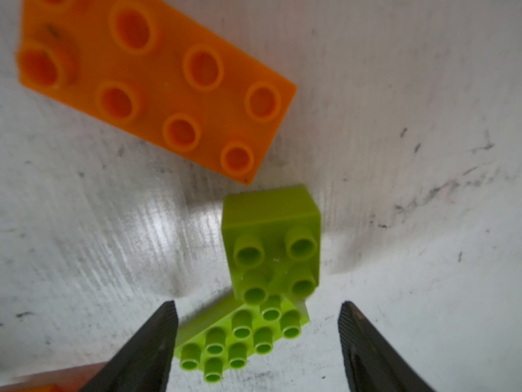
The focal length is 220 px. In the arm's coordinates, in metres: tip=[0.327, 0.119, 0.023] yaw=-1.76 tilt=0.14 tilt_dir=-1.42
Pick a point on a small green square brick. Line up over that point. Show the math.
Small green square brick: at (272, 244)
Spot straight below the gripper: (255, 314)
Gap right in the image ≈ 0.003 m
Gap up in the image ≈ 0.041 m
Image right, in the arm's axes = (cos(yaw), sin(yaw)) = (cos(-1.76), sin(-1.76)) = (-0.188, -0.982)
Image up, in the arm's axes = (-sin(yaw), cos(yaw)) = (0.982, -0.188)
Move = gap right × image right + gap up × image up = 0.003 × (-0.188, -0.982) + 0.041 × (0.982, -0.188) = (0.040, -0.011) m
Goal = tip + move = (0.327, 0.119) + (0.040, -0.011) = (0.367, 0.108) m
Distance to move = √(0.040² + (-0.011)²) = 0.041 m
Lined up before the move (within 0.02 m)? 0.041 ≥ 0.02, so no
